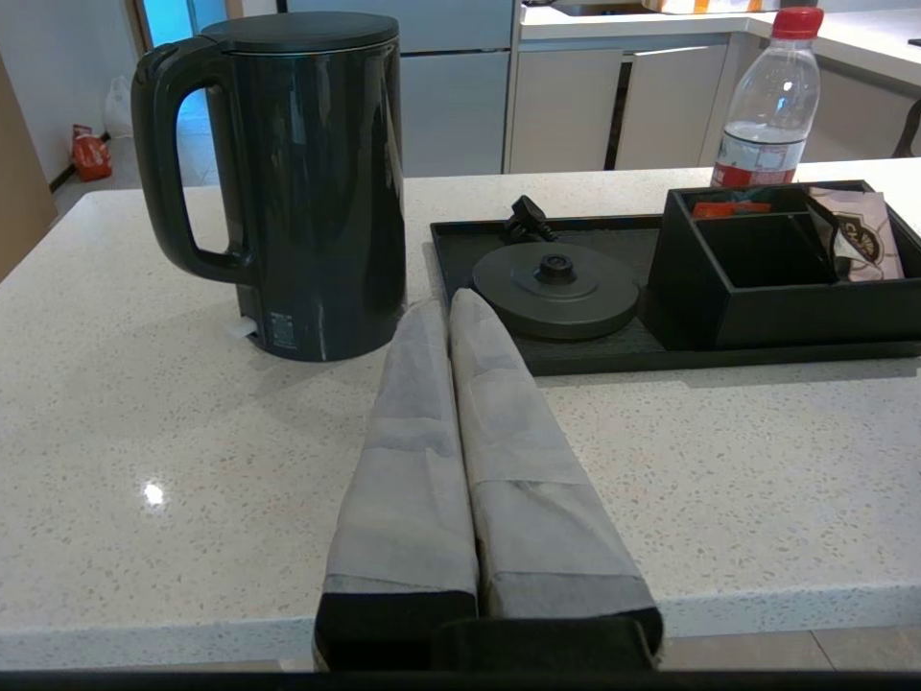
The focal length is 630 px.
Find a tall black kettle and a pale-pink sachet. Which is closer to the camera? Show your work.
Tall black kettle: at (296, 183), depth: about 40.4 cm
Pale-pink sachet: at (862, 241), depth: about 47.5 cm
Compare the depths: 40.4 < 47.5
Closer: tall black kettle
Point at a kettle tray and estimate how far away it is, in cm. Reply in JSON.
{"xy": [617, 356], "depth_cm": 45.7}
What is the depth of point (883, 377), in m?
0.453
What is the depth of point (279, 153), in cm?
39.3
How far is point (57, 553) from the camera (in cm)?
34.9
